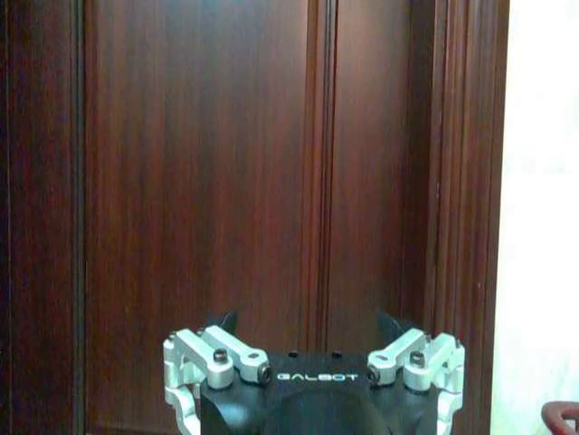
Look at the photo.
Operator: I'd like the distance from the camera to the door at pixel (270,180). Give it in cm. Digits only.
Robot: 47.3
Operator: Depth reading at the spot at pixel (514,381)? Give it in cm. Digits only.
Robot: 35.8
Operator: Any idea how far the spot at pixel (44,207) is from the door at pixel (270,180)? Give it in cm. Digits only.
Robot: 38.5
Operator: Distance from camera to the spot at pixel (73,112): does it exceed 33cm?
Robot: Yes
